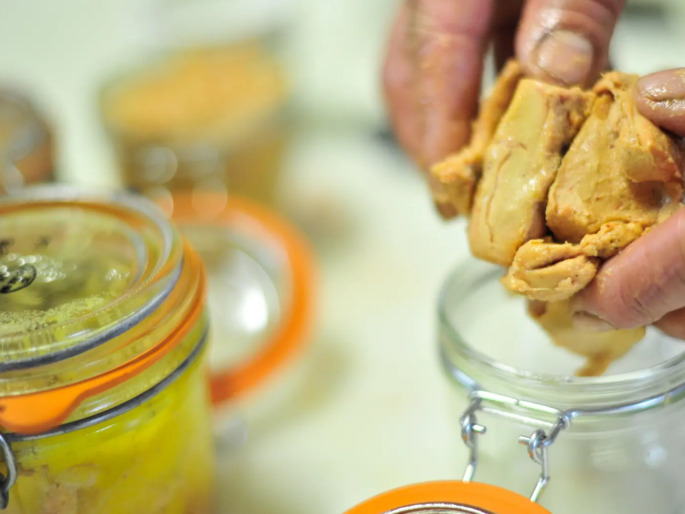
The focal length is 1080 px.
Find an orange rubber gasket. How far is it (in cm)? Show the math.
Location: (297, 283)
Edge pixels: (237, 197), (276, 369)
Size in the image = sqrt((276 - 237)**2 + (369 - 197)**2) = 176 px
True size ~ 7.5 cm
Distance from the camera = focal length * true size / size in the image = 1080 * 7.5 / 176 = 46.0 cm
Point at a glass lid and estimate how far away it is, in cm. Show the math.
Location: (247, 284)
Edge pixels: (225, 195), (268, 374)
Size in the image = sqrt((268 - 225)**2 + (374 - 195)**2) = 184 px
True size ~ 8.1 cm
Distance from the camera = focal length * true size / size in the image = 1080 * 8.1 / 184 = 47.5 cm
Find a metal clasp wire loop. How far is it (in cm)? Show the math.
Location: (530, 442)
Edge pixels: (460, 417), (547, 448)
Size in the image = sqrt((547 - 460)**2 + (448 - 417)**2) = 92 px
True size ~ 2.8 cm
Distance from the camera = focal length * true size / size in the image = 1080 * 2.8 / 92 = 32.9 cm
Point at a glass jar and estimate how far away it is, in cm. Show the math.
Location: (201, 121)
Edge pixels: (108, 132), (287, 111)
Size in the image = sqrt((287 - 108)**2 + (132 - 111)**2) = 180 px
True size ~ 8.6 cm
Distance from the camera = focal length * true size / size in the image = 1080 * 8.6 / 180 = 51.6 cm
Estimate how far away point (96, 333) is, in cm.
31.1
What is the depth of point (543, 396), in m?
0.34
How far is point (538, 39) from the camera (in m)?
0.34
